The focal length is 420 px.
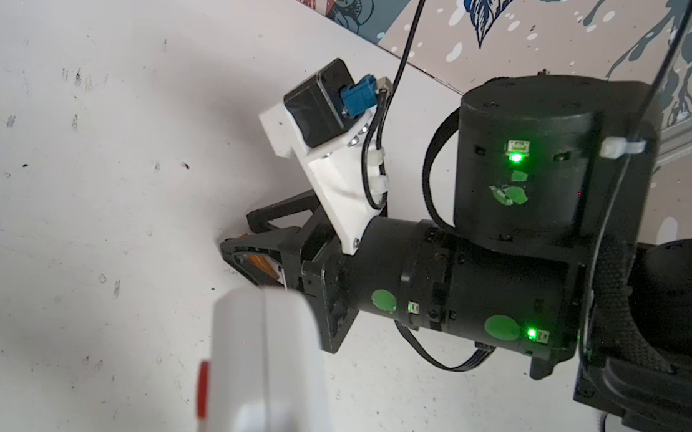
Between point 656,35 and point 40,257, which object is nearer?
point 40,257

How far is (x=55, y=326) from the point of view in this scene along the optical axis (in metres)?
0.210

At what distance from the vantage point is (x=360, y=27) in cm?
60.2

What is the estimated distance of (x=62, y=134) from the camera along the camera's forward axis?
0.841 ft

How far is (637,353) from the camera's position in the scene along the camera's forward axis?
0.195 metres

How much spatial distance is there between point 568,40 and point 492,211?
58.5 centimetres

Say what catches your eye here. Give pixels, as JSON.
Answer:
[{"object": "remote control", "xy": [261, 429]}]

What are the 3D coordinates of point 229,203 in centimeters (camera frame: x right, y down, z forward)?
(-9.5, -1.0, 32.8)

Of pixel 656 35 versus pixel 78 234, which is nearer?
pixel 78 234

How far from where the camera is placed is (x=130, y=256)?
0.256 meters

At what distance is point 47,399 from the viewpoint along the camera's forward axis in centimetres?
19.4

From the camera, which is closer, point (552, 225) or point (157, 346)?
point (552, 225)

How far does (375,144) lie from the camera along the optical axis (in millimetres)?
263

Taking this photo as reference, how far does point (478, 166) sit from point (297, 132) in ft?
0.288

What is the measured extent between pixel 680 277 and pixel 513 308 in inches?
2.55

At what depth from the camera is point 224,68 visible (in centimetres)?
38.5

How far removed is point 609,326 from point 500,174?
0.074 meters

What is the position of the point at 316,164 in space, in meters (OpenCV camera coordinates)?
(-0.018, -0.026, 0.233)
